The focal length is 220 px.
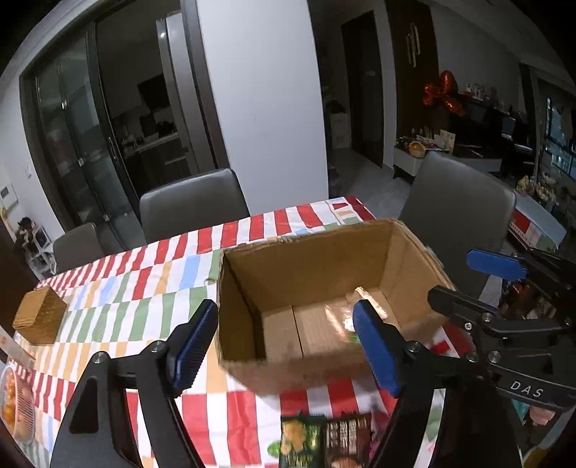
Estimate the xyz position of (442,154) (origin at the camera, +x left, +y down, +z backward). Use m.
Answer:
(-0.507, -0.293, -0.540)

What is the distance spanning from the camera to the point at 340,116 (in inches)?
113.14

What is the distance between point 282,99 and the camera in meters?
1.031

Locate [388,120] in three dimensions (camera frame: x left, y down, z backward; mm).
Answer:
(-1168, -1407, -2029)

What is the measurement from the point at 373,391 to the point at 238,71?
4.381ft

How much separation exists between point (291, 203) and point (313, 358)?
4.465 feet

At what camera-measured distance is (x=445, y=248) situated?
0.590 meters

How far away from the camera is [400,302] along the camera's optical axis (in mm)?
285

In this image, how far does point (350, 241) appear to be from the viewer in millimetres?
276

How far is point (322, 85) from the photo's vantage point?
290.2 cm

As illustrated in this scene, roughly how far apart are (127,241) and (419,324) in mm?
1980

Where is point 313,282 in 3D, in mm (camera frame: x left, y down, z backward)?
(-41, 54, -316)

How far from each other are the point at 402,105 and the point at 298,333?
245.9 centimetres

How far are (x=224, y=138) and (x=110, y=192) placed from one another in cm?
97.7

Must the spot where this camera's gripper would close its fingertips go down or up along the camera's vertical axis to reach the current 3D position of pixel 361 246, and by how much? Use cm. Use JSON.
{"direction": "up", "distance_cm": 3.2}

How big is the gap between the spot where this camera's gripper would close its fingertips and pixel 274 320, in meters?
0.223

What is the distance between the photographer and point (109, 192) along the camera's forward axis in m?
1.219

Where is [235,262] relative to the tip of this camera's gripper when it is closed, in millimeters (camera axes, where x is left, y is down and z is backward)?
(62, -13, -140)

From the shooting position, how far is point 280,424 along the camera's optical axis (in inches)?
8.51

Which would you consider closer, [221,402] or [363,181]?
[221,402]

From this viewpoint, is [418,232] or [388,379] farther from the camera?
[418,232]

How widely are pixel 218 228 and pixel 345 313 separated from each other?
15.81 inches

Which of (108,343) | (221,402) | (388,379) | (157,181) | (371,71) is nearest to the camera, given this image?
(388,379)

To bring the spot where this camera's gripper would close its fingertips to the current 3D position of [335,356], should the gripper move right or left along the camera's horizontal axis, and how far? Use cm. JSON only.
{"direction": "right", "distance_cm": 4.0}

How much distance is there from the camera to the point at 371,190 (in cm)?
208.7

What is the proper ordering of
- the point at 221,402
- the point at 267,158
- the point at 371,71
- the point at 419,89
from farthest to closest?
the point at 371,71 → the point at 419,89 → the point at 267,158 → the point at 221,402

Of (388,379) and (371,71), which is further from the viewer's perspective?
(371,71)
